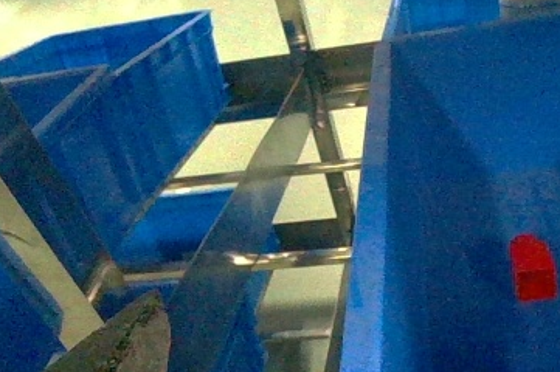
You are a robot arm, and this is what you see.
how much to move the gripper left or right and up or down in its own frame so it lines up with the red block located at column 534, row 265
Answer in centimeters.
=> 11.9 centimeters to the right / 24.7 centimeters down
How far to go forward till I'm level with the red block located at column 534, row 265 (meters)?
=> around 0.323 meters
